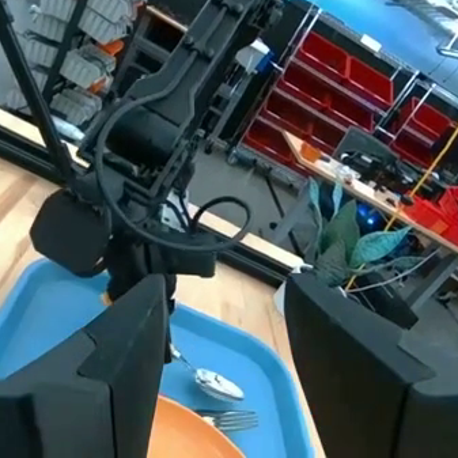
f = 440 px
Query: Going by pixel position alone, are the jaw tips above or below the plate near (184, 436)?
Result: Above.
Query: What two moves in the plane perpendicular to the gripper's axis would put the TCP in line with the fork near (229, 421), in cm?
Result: Right 3.7 centimeters; down 29.6 centimeters.
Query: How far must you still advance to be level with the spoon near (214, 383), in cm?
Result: 27.2 centimeters.
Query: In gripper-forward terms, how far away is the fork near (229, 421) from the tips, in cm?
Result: 24.7 centimeters.
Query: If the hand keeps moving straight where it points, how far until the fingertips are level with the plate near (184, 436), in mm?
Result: 202 millimeters.
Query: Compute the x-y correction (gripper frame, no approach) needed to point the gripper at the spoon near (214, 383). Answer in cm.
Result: Right 2.2 centimeters; down 26.9 centimeters.
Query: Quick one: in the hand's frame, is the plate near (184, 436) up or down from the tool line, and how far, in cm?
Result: Down 26.7 centimeters.
